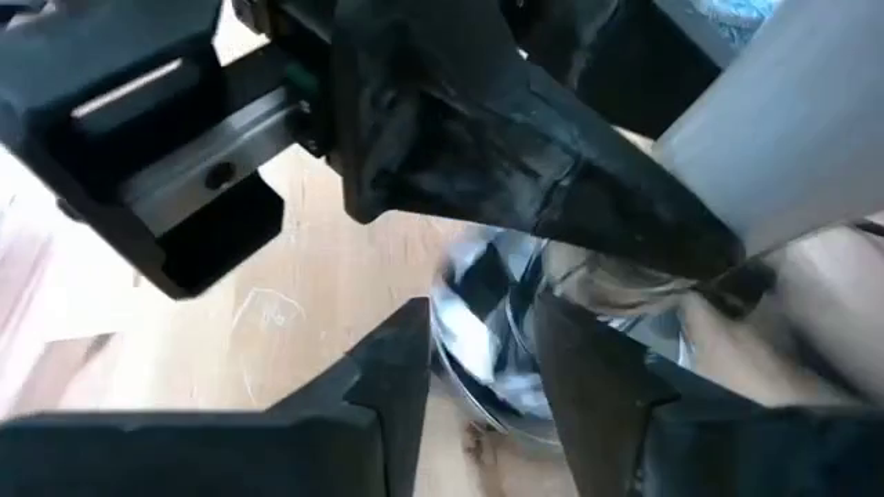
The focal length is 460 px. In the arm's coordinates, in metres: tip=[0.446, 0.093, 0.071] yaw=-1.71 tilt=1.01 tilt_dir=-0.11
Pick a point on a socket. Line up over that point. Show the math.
Socket: at (491, 325)
Where the gripper would land: (478, 418)
Offset right in the picture ≈ 0.007 m
Offset up in the picture ≈ 0.037 m
Picture right, in the arm's axes = (cos(yaw), sin(yaw)) = (cos(-1.71), sin(-1.71)) = (-0.139, -0.990)
Picture up, in the arm's axes = (-sin(yaw), cos(yaw)) = (0.990, -0.139)
Move = offset right × picture right + offset up × picture up = 0.007 × (-0.139, -0.990) + 0.037 × (0.990, -0.139) = (0.036, -0.012) m
New position = tip + move = (0.446, 0.093) + (0.036, -0.012) = (0.482, 0.081) m
Length of the move = √(0.036² + (-0.012)²) = 0.038 m
Already lined up (within 0.02 m)? 0.038 ≥ 0.02, so no
